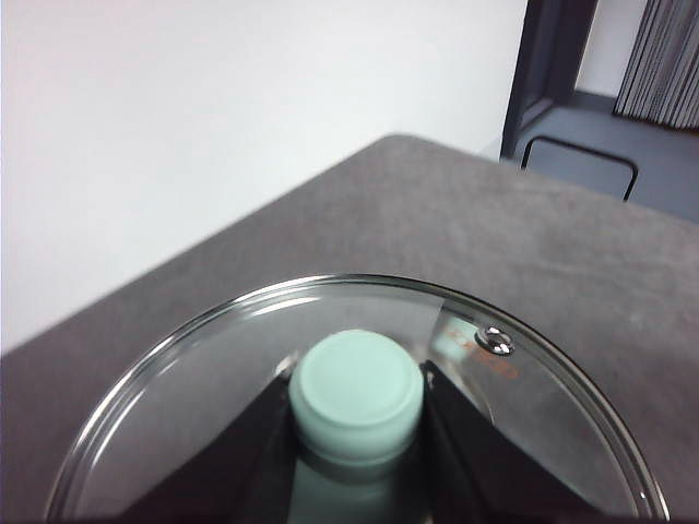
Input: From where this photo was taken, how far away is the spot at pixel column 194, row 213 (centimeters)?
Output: Roughly 67.2 cm.
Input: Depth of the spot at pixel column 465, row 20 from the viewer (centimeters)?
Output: I'd say 106.7 cm.
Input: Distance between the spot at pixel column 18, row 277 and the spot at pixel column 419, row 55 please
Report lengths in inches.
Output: The distance is about 30.6 in.
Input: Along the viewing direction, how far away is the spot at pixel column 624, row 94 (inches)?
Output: It's 121.2 in away.
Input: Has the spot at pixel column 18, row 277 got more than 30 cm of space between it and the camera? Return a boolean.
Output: True
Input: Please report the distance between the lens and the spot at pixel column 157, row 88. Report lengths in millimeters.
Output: The camera is 557 mm from the spot at pixel column 157, row 88.
